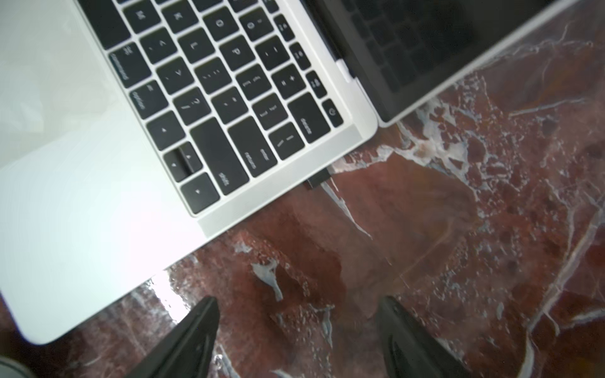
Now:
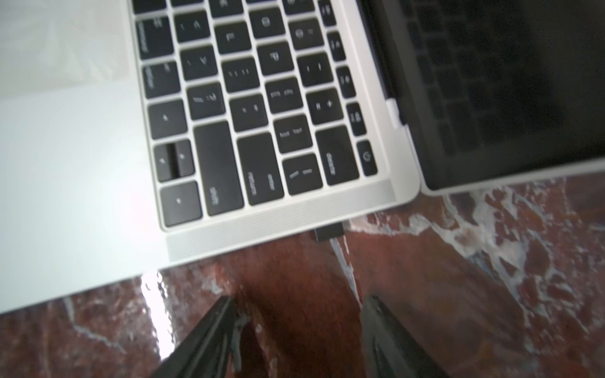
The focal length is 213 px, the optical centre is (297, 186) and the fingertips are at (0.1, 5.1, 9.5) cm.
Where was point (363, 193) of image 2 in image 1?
[336, 141]
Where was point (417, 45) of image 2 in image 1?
[349, 7]
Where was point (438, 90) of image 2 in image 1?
[374, 41]
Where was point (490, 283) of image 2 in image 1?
[446, 178]
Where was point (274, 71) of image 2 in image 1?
[240, 64]
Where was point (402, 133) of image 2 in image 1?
[355, 85]
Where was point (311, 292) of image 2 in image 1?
[318, 227]
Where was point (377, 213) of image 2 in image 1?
[351, 153]
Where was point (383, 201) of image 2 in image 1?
[353, 142]
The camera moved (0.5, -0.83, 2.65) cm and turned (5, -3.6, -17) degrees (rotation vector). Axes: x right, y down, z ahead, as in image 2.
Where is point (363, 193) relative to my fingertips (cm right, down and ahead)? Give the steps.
Match in image 1: (336, 141)
Lens distortion: small, but non-square pixels can throw off triangulation
Depth ≈ 10.2 cm
Right of the camera = (x - centre x) * depth / focal length = (363 - 297) * 10.2 / 213 = 3.2 cm
Down from the camera = (y - centre y) * depth / focal length = (193 - 186) * 10.2 / 213 = 0.3 cm
From the fingertips = (right, down, depth) - fingertips = (3.2, 0.3, 10.2) - (0.1, 5.1, 9.5) = (3.1, -4.8, 0.7) cm
Between the fingers? no
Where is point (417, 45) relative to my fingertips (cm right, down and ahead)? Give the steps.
Match in image 1: (349, 7)
Lens distortion: small, but non-square pixels can throw off triangulation
Depth ≈ 10.5 cm
Right of the camera ≈ 6.0 cm
Down from the camera ≈ -6.5 cm
From the fingertips = (right, down, depth) - fingertips = (6.0, -6.5, 10.5) - (0.1, 5.1, 9.5) = (5.9, -11.6, 1.0) cm
Between the fingers? no
